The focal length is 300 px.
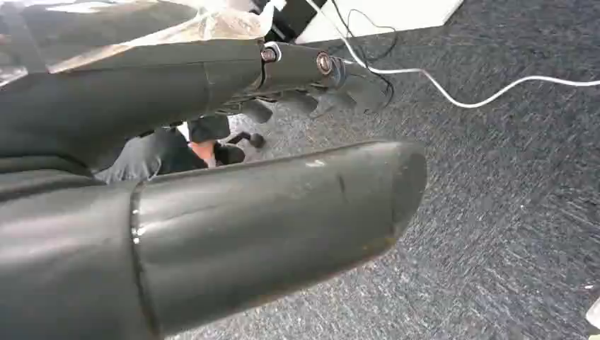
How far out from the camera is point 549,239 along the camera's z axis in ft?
1.717

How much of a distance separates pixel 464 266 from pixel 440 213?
0.123 m

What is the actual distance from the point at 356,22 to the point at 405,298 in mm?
1092

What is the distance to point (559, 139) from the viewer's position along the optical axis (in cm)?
59.3

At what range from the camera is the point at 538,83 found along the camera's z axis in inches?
26.54

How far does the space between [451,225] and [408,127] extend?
12.33 inches

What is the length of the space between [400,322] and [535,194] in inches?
14.10

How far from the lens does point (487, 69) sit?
77.5cm

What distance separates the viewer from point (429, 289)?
1.967 ft

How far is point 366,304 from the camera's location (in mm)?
661

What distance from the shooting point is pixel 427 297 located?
59.5 cm

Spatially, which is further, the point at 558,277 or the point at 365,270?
the point at 365,270

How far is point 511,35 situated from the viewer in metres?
0.780

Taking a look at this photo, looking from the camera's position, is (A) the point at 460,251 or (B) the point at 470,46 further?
(B) the point at 470,46

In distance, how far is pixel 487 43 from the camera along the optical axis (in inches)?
32.06

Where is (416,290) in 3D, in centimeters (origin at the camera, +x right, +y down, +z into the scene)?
(22.6, 24.2, 61.3)

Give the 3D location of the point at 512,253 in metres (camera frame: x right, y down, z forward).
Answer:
(0.376, 0.149, 0.544)

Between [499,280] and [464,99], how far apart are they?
1.484 ft

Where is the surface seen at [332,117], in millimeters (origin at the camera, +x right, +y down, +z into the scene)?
(95, -190, 1076)

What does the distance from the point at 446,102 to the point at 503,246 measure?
0.404 m
